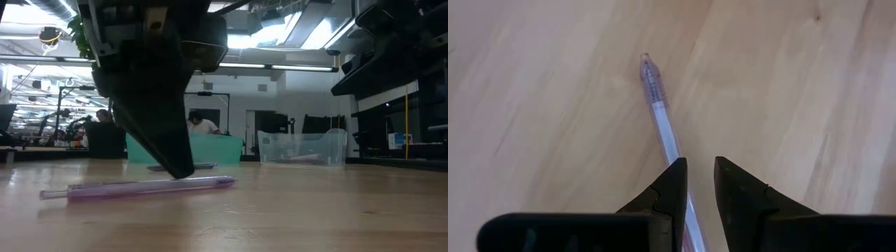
the surface at (595,18) range from camera:
4.4 in
the surface at (801,107)-the surface at (462,105) closer to camera:
The surface at (462,105)
the barrel at (675,150) camera distance:
4.5 in
the lavender pen at (658,105) distance from lens:
4.5 in
